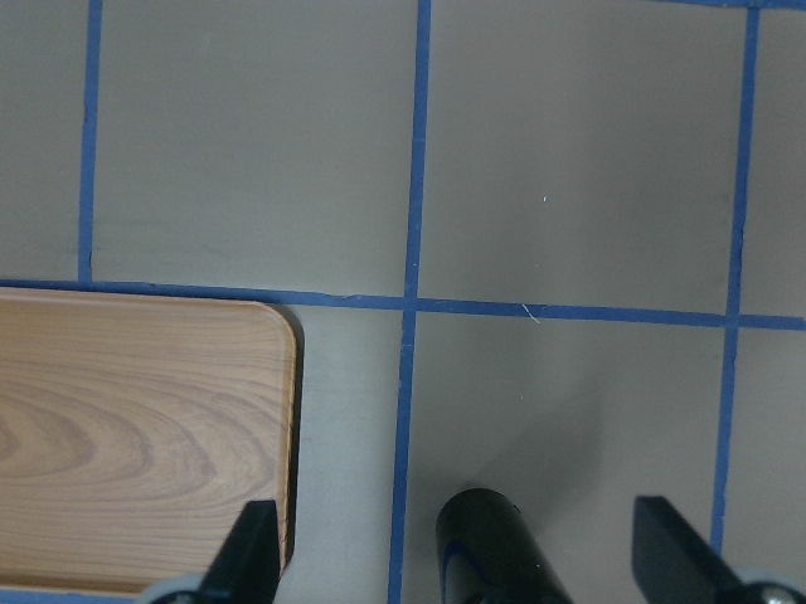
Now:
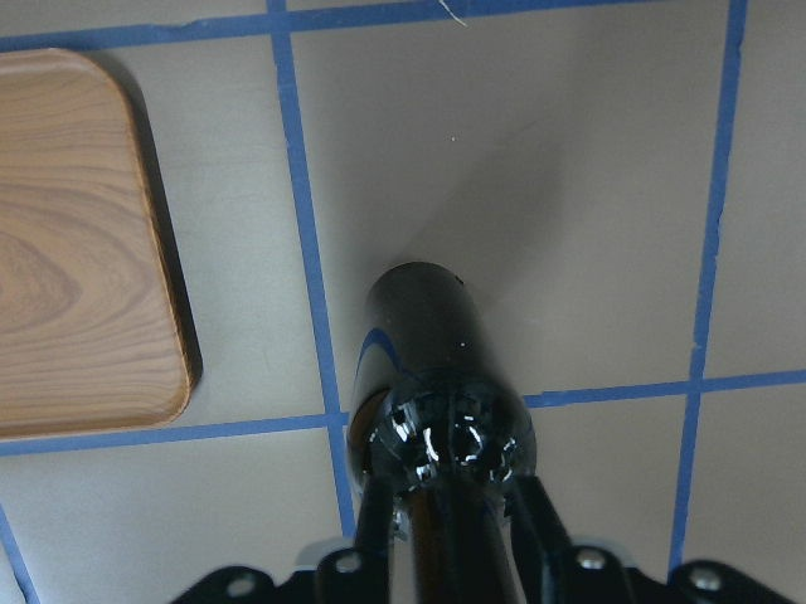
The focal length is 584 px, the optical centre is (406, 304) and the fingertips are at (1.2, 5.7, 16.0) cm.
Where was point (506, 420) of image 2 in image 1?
out of view
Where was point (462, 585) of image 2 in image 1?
out of view
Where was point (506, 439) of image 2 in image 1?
out of view
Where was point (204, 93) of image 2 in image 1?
[348, 342]
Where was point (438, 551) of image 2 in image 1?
out of view
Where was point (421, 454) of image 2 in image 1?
out of view
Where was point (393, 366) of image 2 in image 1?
[479, 577]
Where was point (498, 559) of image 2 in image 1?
out of view
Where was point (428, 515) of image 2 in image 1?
out of view
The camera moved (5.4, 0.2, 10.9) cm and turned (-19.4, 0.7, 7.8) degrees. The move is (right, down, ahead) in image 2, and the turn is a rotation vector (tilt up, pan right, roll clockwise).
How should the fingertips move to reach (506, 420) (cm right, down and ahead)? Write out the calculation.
Match in image 1: out of view, so can't triangulate
Depth by eye ≈ 21.0 cm
Right of the camera = (x − centre x) × depth ÷ focal length = (506 − 406) × 21.0 ÷ 584 = 3.6 cm
Down from the camera = (y − centre y) × depth ÷ focal length = (420 − 304) × 21.0 ÷ 584 = 4.2 cm
From the fingertips = (right, down, depth) − fingertips = (3.6, 4.2, 21.0) − (1.2, 5.7, 16.0) = (2.4, -1.5, 5.0) cm
If I closed now, would that point be between the fingertips? no
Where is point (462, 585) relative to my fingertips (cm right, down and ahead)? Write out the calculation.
Match in image 1: out of view, so can't triangulate
Depth by eye ≈ 14.7 cm
Right of the camera = (x − centre x) × depth ÷ focal length = (462 − 406) × 14.7 ÷ 584 = 1.4 cm
Down from the camera = (y − centre y) × depth ÷ focal length = (585 − 304) × 14.7 ÷ 584 = 7.1 cm
From the fingertips = (right, down, depth) − fingertips = (1.4, 7.1, 14.7) − (1.2, 5.7, 16.0) = (0.2, 1.4, -1.3) cm
If I closed now, would that point be between the fingertips? maybe
